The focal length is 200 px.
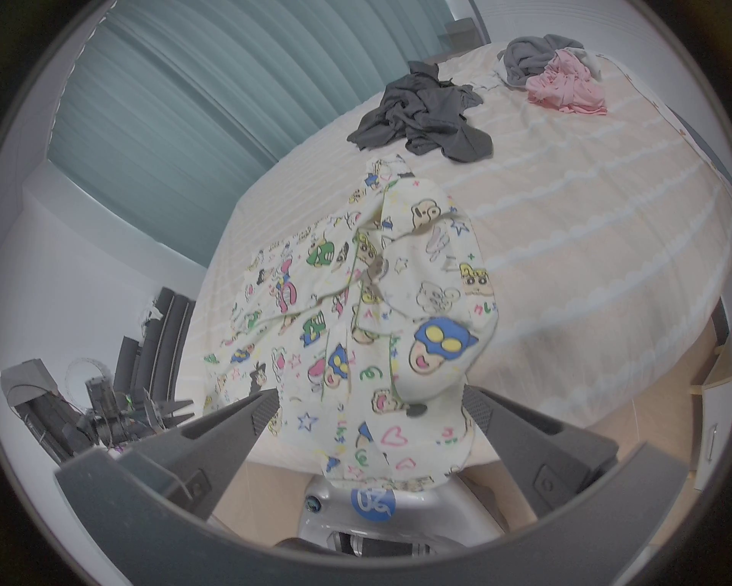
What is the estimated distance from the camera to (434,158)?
31.0 centimetres

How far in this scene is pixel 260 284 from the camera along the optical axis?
418 millimetres

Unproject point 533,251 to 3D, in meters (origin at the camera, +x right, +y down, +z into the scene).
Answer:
(0.179, -0.044, 0.168)

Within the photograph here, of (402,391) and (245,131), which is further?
(245,131)

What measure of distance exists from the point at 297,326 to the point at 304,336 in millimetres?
26

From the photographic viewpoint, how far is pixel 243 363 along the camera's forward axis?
12.89 inches

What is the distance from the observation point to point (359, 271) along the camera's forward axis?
9.72 inches

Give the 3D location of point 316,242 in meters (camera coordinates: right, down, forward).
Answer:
(-0.090, -0.093, 0.351)

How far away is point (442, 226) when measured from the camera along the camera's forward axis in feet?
0.736

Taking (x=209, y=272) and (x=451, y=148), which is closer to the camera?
(x=451, y=148)

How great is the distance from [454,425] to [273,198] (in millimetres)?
850

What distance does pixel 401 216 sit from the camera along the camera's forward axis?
0.797ft

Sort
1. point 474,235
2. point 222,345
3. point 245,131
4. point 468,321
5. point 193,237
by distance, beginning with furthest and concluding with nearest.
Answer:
point 193,237
point 245,131
point 222,345
point 474,235
point 468,321

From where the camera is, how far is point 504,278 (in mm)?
176

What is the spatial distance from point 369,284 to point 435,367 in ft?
0.449

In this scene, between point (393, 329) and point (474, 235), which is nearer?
point (393, 329)

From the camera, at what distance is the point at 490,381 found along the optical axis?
147 mm

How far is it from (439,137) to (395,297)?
303mm

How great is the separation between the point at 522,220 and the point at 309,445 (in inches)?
14.12

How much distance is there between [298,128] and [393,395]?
5.428ft

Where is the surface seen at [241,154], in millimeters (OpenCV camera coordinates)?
(-945, -1055, 1157)

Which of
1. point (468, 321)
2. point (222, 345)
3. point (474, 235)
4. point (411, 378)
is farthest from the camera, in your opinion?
point (222, 345)

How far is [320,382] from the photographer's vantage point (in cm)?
22.6
